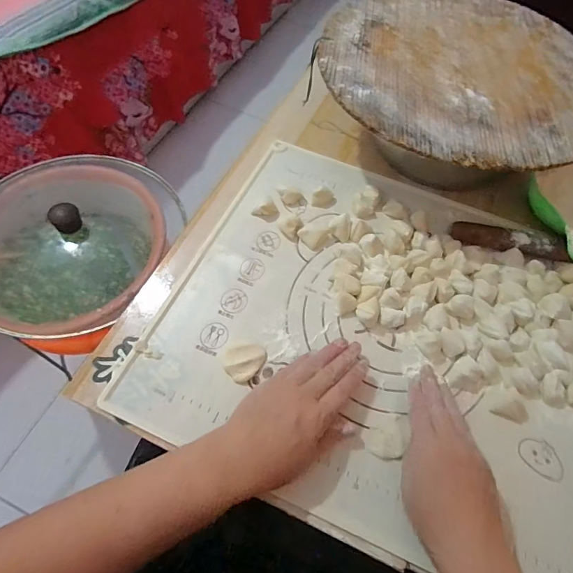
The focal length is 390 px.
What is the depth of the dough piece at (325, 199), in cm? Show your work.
Edge pixels: (311, 198), (336, 198)
Real span ≈ 3.3 cm
Apparent span = 336 − 311 = 25 px
Depth = focal length × real span ÷ apparent span = 390 × 3.3 ÷ 25 = 51.5 cm
